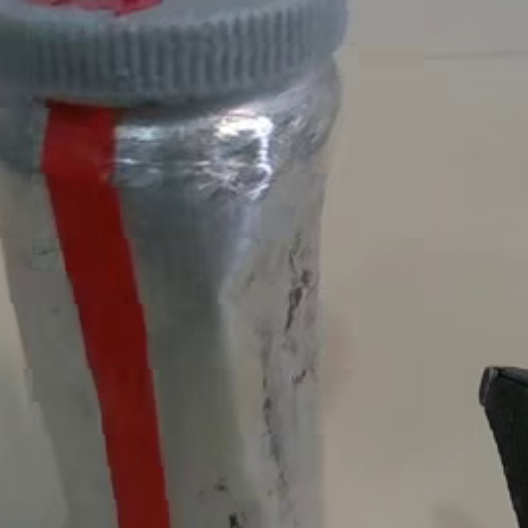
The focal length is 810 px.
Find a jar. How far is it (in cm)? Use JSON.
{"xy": [160, 276], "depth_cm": 9.9}
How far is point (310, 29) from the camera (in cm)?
9.2
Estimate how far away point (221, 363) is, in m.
0.108
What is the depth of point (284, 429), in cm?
12.3
